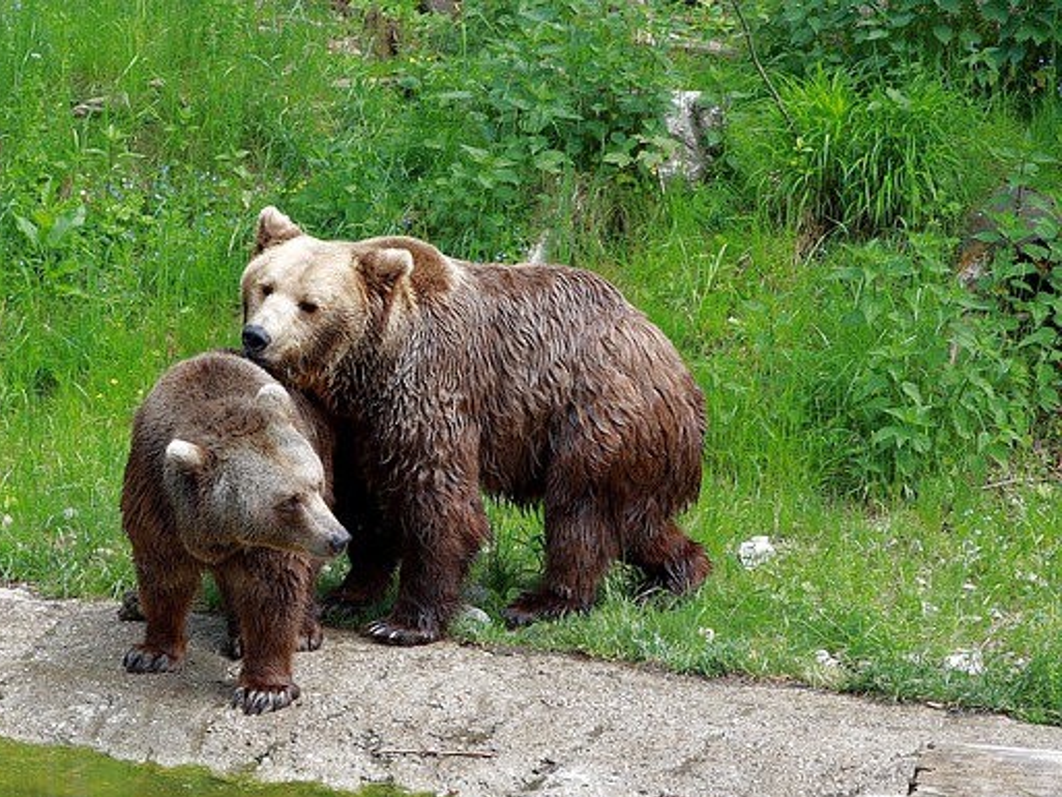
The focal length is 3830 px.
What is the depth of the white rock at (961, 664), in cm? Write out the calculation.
Edge pixels: (944, 663), (982, 663)
True size ≈ 13.4 cm
Apparent size = 982 − 944 = 38 px
Distance from the camera = focal length × true size / apparent size = 3830 × 13.4 / 38 = 1350.6 cm
